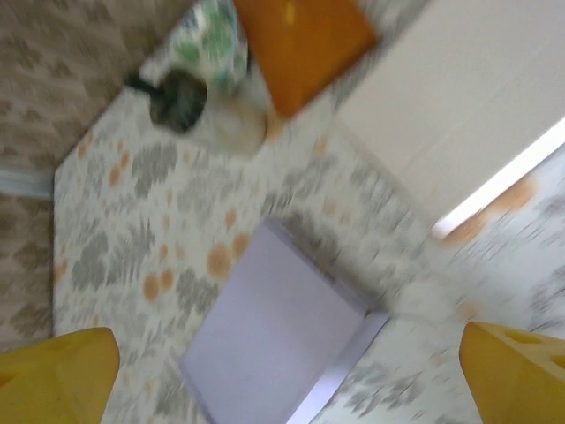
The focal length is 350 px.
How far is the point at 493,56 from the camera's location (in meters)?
0.224

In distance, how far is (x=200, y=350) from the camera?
0.358m

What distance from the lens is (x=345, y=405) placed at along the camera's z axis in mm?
287

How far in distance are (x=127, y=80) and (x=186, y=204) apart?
0.656 feet

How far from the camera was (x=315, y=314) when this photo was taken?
28.1 cm

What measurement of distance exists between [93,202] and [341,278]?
1.814ft

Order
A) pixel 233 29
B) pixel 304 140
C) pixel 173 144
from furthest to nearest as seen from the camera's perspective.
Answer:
pixel 173 144 → pixel 233 29 → pixel 304 140

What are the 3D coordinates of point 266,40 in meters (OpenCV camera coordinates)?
(-0.021, -0.193, 0.386)

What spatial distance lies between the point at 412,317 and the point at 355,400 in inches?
3.42

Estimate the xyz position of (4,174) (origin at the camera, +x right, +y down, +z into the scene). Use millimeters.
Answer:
(-639, -85, 777)

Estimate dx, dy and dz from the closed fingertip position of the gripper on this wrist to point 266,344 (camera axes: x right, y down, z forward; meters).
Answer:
(-0.018, 0.082, 0.213)

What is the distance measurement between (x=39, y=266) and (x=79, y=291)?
23.3cm

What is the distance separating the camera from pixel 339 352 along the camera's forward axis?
26.6 centimetres

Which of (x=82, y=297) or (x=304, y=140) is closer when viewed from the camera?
(x=304, y=140)

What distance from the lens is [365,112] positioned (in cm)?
27.8

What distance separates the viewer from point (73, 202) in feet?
2.342

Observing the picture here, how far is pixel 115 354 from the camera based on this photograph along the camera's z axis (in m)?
0.094

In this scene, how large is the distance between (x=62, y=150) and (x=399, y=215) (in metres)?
0.790

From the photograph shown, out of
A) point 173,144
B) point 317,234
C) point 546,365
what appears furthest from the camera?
point 173,144

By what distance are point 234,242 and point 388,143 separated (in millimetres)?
212

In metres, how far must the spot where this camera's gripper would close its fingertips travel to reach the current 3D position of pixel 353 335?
0.186

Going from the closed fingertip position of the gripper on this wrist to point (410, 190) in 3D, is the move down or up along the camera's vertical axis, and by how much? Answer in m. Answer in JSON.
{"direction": "up", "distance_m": 0.051}

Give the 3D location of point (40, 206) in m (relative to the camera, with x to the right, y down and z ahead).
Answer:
(-0.600, -0.013, 0.835)

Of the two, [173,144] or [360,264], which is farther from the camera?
[173,144]

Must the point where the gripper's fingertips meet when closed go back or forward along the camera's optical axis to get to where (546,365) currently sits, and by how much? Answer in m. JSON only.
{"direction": "back", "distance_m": 0.026}

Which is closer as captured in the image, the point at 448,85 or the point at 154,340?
the point at 448,85

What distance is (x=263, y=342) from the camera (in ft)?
1.014
